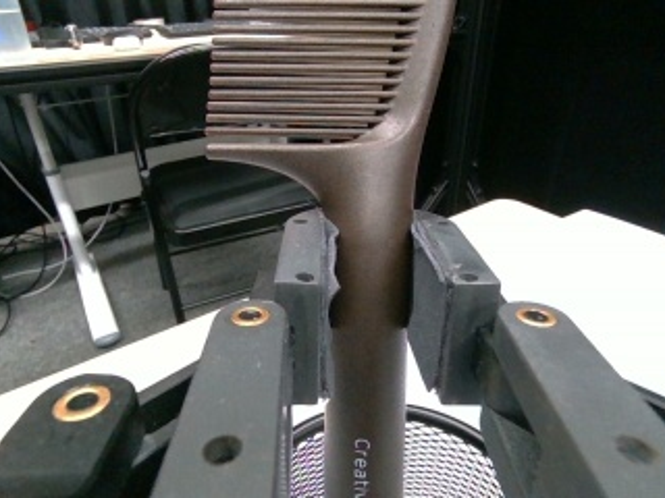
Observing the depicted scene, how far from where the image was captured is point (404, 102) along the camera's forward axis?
0.09 metres

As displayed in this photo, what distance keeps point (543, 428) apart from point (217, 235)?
0.97m

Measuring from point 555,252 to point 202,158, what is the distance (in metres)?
1.05

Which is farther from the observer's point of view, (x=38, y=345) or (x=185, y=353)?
(x=38, y=345)

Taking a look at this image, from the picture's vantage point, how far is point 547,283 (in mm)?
366

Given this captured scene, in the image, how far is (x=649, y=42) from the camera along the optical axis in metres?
0.92

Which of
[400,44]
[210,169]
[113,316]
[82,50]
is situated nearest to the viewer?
[400,44]

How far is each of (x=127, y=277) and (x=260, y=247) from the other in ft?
1.49

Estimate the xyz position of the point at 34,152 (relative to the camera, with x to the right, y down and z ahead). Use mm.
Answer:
(-958, -311, 1449)

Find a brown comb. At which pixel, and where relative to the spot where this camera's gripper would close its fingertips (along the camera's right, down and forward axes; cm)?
(364, 208), offset (-0.4, -1.0, -1.9)

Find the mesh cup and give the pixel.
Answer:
(447, 457)

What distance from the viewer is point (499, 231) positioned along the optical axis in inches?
18.96

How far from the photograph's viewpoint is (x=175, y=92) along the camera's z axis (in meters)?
0.84

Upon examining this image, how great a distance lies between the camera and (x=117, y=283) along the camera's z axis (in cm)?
148.7

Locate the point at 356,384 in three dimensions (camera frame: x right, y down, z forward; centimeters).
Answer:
(0.5, 2.9, 9.7)

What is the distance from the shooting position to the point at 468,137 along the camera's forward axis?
1223mm

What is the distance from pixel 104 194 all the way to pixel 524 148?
4.152 ft

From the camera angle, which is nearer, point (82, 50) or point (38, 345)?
point (82, 50)

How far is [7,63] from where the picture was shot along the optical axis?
30.37 inches
